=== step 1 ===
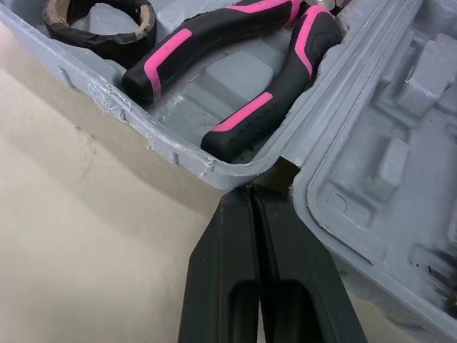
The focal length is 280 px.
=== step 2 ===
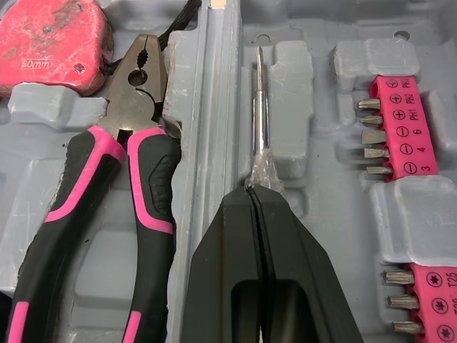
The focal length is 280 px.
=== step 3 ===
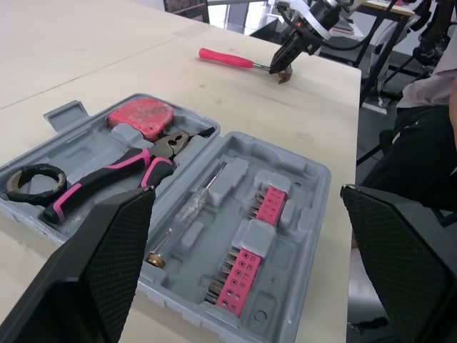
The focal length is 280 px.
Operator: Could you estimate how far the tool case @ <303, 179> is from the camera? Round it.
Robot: Approx. 29 centimeters.
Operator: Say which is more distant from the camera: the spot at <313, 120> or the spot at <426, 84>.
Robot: The spot at <426, 84>.
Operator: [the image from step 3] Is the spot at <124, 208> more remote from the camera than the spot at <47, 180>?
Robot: No.
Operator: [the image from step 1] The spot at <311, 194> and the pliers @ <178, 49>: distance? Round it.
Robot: Approx. 7 centimeters.
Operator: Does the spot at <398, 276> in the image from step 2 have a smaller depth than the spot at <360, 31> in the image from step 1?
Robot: Yes.
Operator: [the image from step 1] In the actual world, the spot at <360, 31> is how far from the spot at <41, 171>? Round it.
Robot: Approx. 15 centimeters.
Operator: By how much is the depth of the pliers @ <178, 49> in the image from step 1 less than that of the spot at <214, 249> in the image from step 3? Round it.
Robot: 10 centimeters.
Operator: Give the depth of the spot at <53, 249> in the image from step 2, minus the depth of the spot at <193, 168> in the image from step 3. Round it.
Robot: -15 centimeters.
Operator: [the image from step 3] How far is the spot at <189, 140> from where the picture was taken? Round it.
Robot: Approx. 30 centimeters.
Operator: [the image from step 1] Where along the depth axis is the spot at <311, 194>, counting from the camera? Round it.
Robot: Approx. 8 centimeters.
